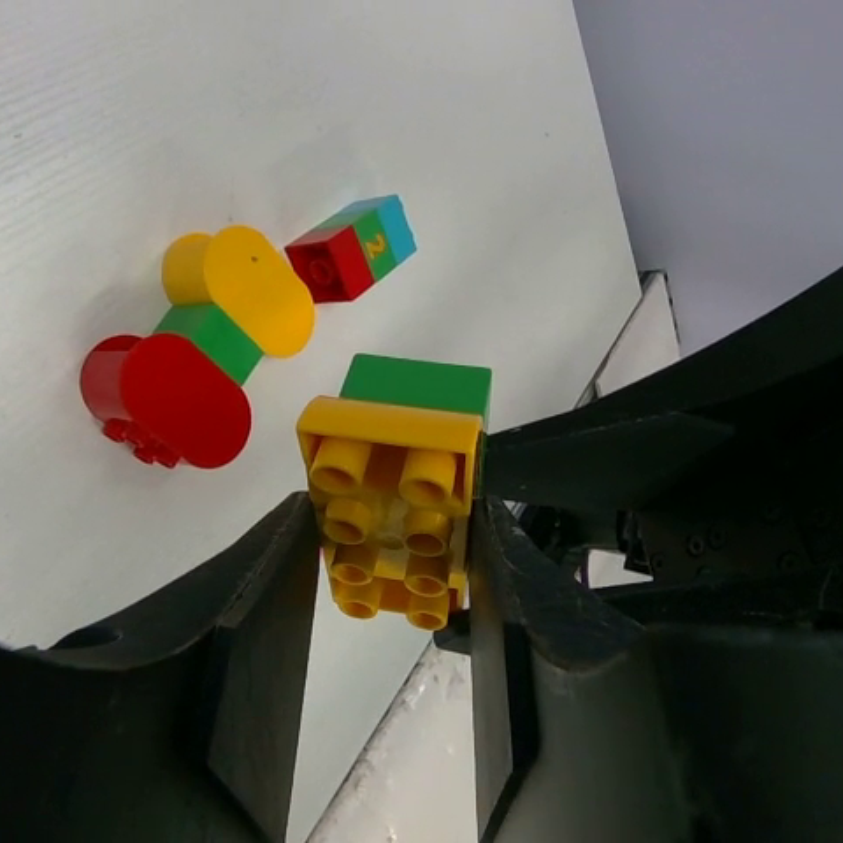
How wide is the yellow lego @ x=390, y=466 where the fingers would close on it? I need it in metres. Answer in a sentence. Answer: The physical width of the yellow lego @ x=390, y=466 comes out to 0.029 meters.
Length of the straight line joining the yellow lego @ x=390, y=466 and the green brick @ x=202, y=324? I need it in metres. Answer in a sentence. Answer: The vector from the yellow lego @ x=390, y=466 to the green brick @ x=202, y=324 has a length of 0.172 meters.
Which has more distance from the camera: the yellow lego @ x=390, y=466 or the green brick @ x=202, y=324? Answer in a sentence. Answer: Looking at the green brick @ x=202, y=324 and the yellow lego @ x=390, y=466, the one further back is the green brick.
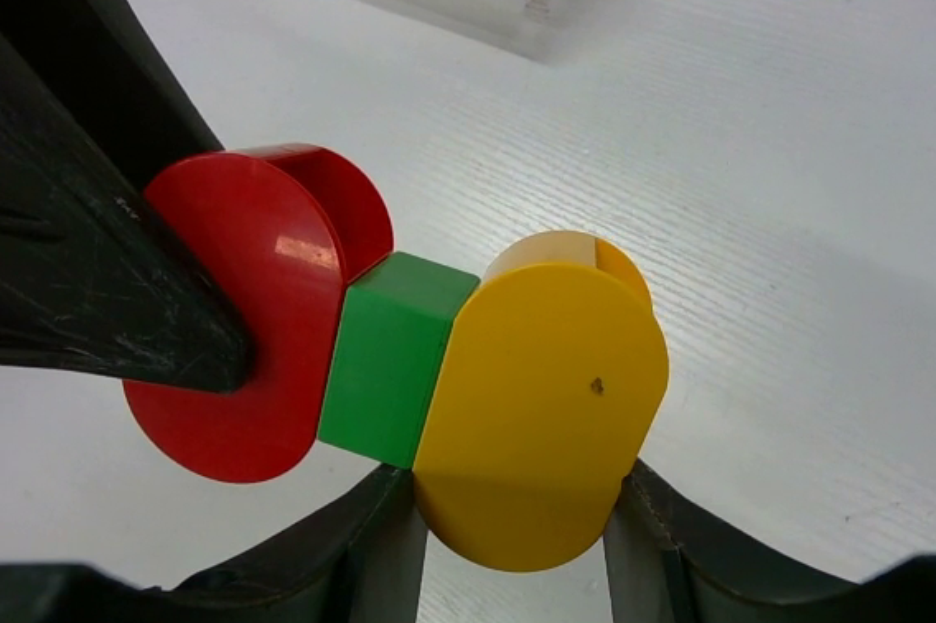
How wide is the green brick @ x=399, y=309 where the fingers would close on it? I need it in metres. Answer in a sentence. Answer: The physical width of the green brick @ x=399, y=309 comes out to 0.019 meters.
